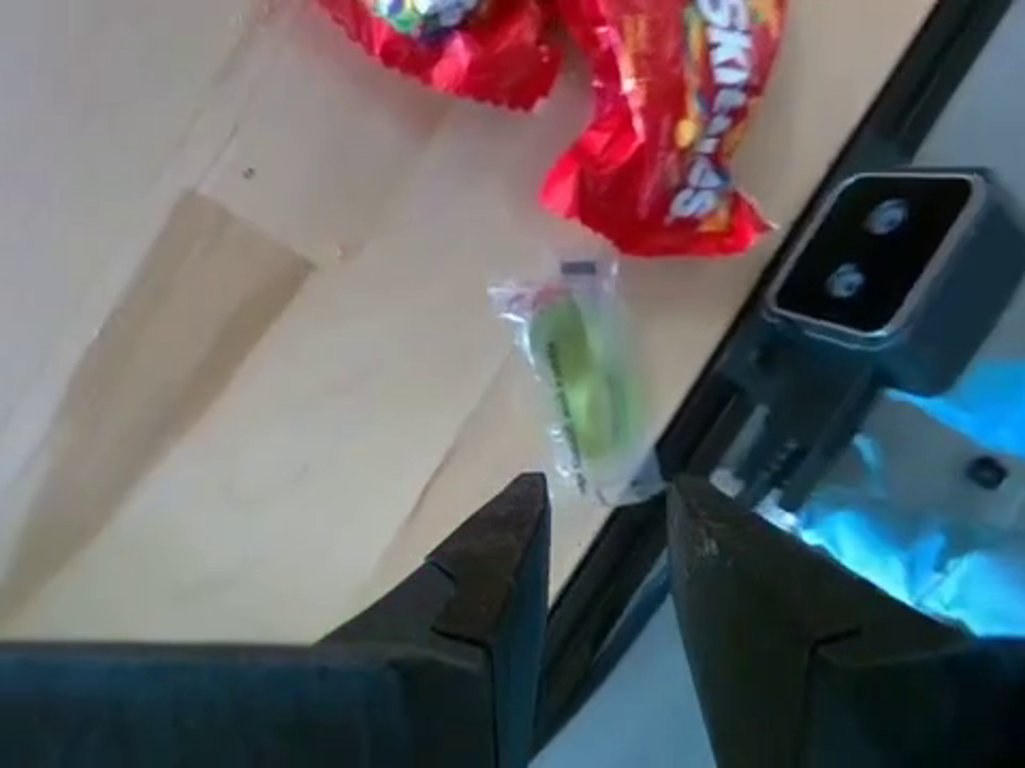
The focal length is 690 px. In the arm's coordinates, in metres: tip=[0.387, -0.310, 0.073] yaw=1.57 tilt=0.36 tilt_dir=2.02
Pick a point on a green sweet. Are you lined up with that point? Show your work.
Green sweet: at (586, 393)
Spot straight below the gripper: (495, 409)
Error right in the image ≈ 0.024 m
Error up in the image ≈ 0.003 m
Image right, in the arm's axes = (cos(yaw), sin(yaw)) = (cos(1.57), sin(1.57)) = (0.001, 1.000)
Image up, in the arm's axes = (-sin(yaw), cos(yaw)) = (-1.000, 0.001)
Move = error right * image right + error up * image up = 0.024 * (0.001, 1.000) + 0.003 * (-1.000, 0.001) = (-0.003, 0.024) m
Goal = tip + move = (0.387, -0.310) + (-0.003, 0.024) = (0.384, -0.286) m
Distance to move = sqrt((-0.003)^2 + 0.024^2) = 0.024 m
Lined up (within 0.02 m)? 0.024 >= 0.02, so no
